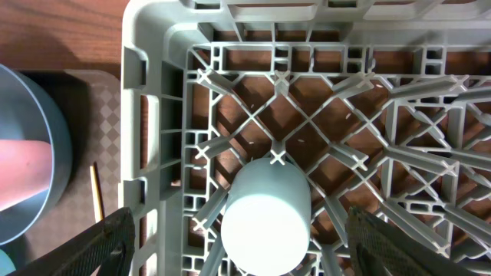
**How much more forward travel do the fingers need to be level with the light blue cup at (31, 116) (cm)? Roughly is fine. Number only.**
21

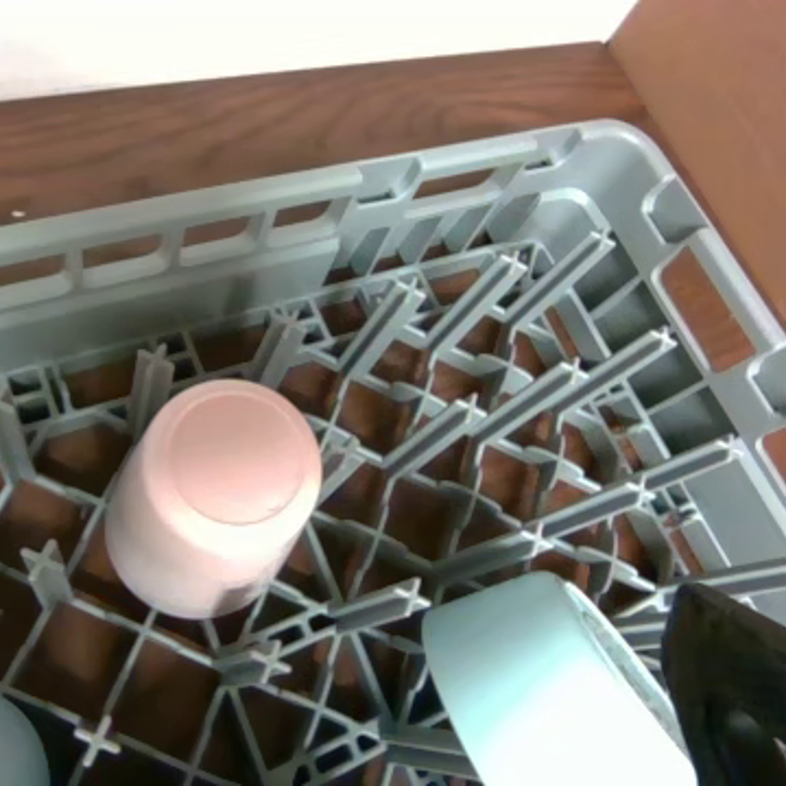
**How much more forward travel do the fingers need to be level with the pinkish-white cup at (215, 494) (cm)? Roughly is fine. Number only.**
11

